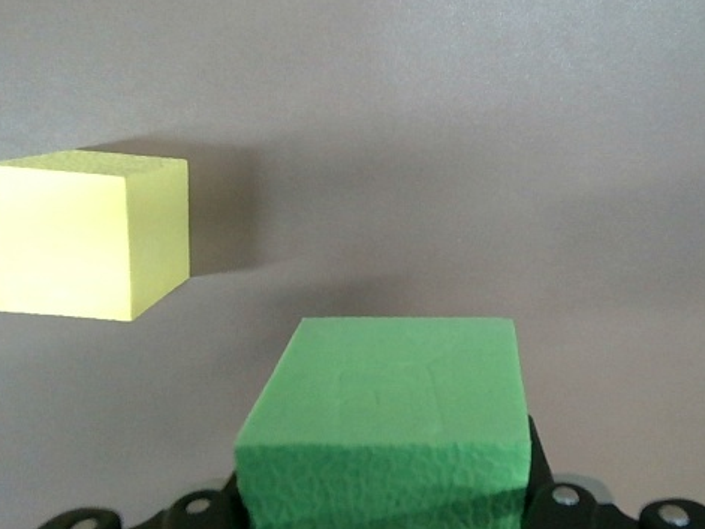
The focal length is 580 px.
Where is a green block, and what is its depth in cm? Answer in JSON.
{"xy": [383, 445], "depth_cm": 11.7}
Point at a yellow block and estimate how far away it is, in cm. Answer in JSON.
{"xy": [87, 228], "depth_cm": 23.8}
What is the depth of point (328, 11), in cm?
26.8
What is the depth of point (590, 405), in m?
0.316
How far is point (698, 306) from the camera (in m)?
0.300
